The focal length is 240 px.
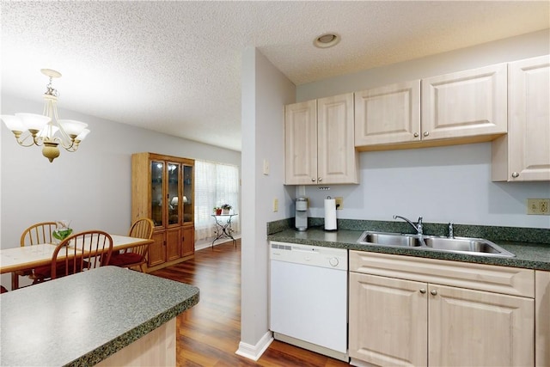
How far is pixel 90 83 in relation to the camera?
2.50 m

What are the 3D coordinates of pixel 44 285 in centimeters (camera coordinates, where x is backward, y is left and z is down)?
(-86, 82, 36)

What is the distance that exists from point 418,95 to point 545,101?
698 mm

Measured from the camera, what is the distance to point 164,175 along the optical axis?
4172 mm

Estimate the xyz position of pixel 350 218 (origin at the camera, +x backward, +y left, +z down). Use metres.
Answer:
(-2.31, -0.71, 0.33)

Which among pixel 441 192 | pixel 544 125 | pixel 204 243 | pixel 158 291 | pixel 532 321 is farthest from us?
pixel 204 243

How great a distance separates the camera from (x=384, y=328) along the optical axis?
1.60 m

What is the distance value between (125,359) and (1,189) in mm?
3392

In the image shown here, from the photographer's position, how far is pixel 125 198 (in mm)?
4008

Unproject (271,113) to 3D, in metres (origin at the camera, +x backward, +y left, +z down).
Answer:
(-2.10, 0.03, -0.61)

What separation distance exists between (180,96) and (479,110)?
2825 millimetres

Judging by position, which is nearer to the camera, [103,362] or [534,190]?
[103,362]

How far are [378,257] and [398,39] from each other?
1.59 metres

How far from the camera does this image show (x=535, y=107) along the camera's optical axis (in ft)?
5.03

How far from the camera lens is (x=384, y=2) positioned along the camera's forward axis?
56.9 inches

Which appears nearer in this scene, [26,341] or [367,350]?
[26,341]

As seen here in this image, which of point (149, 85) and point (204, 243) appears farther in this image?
point (204, 243)

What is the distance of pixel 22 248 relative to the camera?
2.36 m

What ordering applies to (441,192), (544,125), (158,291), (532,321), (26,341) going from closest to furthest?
(26,341)
(158,291)
(532,321)
(544,125)
(441,192)

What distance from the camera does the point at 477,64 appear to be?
1.89m

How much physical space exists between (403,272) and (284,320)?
98cm

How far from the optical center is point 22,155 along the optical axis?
9.51ft

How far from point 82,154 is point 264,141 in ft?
9.82
